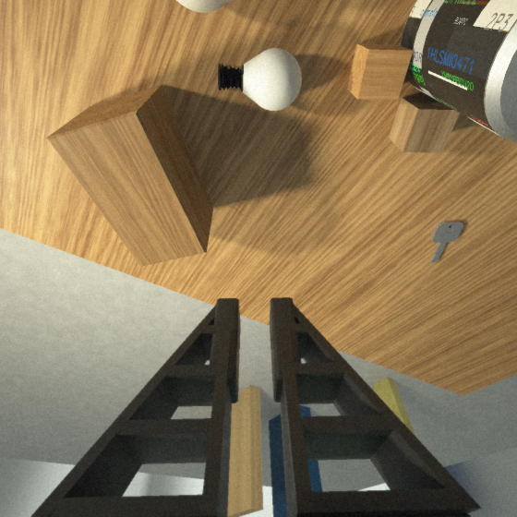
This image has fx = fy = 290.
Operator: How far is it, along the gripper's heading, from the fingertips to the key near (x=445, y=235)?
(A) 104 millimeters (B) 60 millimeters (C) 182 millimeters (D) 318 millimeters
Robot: C
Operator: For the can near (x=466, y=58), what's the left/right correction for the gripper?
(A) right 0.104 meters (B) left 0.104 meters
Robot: A
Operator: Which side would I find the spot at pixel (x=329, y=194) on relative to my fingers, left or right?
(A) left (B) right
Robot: B
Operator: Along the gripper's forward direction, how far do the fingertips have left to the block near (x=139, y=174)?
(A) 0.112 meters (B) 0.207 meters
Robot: A
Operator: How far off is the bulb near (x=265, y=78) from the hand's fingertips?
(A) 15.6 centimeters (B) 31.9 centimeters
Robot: A
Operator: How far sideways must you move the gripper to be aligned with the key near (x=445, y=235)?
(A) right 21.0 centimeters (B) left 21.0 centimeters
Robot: A
